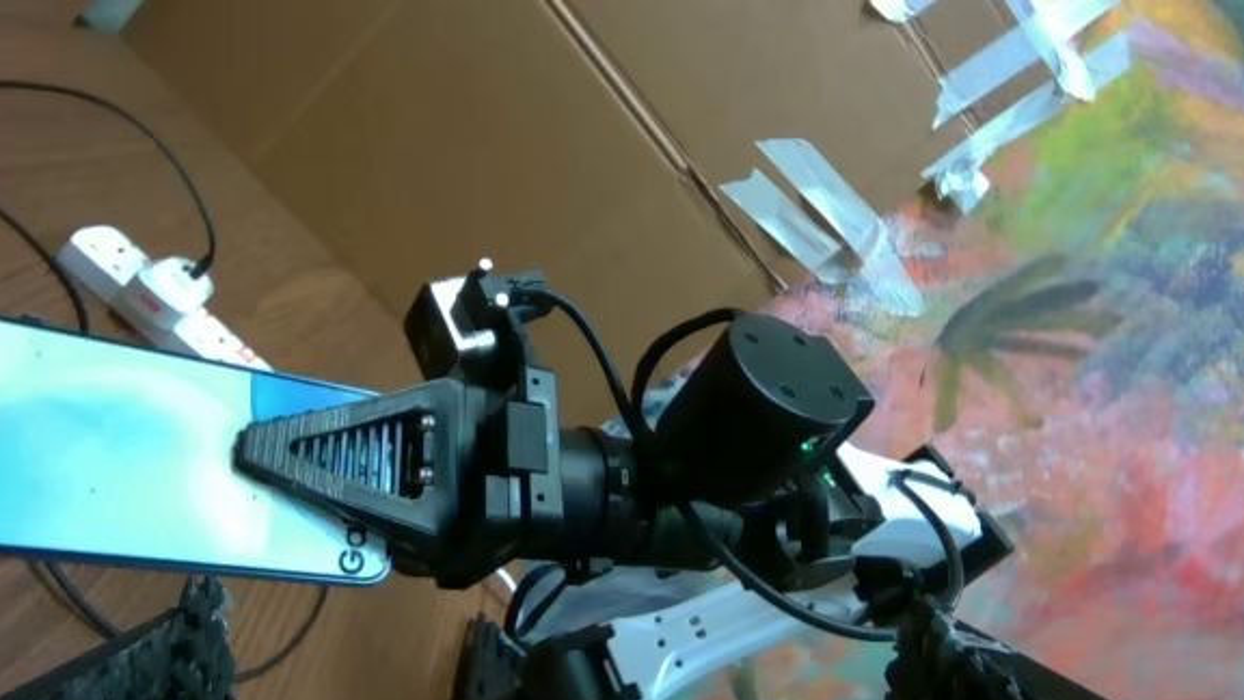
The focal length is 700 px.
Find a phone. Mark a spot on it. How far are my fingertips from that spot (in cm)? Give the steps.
Where the fingertips would meet: pixel (562, 638), depth ≈ 9.5 cm
Phone: pixel (57, 433), depth ≈ 21.6 cm
Forward = object depth - fingertip depth = 21.6 - 9.5 = 12.1 cm
Right of the fingertips ≈ -15.8 cm
Down from the fingertips ≈ -2.0 cm
Distance = √(forward² + right² + down²) = √(12.1² + (-15.8)² + (-2.0)²) = 20.0 cm
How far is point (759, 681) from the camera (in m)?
1.218
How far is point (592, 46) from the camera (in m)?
0.863
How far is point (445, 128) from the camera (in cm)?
90.3
